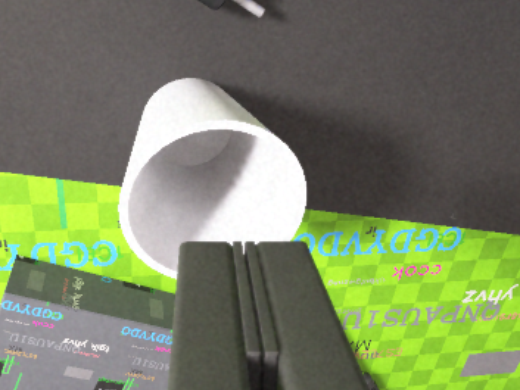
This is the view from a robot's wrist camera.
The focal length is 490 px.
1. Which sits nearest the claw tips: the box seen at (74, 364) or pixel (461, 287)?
The box seen at (74, 364)
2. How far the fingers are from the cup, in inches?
~4.8 inches
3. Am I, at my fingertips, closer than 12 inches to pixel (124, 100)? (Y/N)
Y
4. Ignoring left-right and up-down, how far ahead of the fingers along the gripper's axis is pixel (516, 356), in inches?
~7.6 inches
